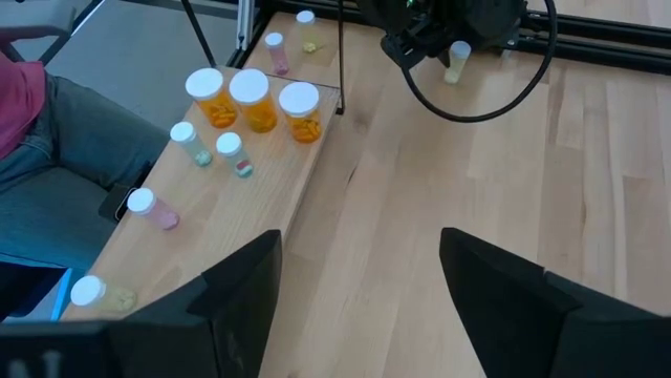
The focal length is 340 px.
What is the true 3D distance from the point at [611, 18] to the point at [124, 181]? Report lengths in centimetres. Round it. approx 106 centimetres
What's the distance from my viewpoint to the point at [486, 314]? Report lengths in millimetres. I'd say 82 millimetres.
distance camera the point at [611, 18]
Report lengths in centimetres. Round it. Roughly 55 centimetres.
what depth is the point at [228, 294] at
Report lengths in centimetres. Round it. I'd estimate 6 centimetres.
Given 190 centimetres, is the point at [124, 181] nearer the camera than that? Yep.
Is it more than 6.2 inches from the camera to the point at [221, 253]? Yep.
